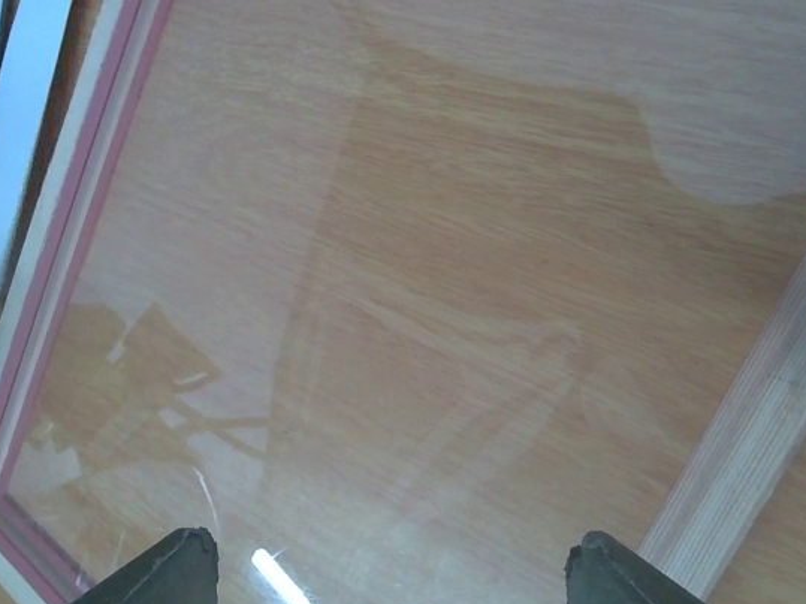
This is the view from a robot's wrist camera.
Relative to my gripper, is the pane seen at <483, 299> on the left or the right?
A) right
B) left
A
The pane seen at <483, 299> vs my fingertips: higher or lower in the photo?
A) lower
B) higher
B
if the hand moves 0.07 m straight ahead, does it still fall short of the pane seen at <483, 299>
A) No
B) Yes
B
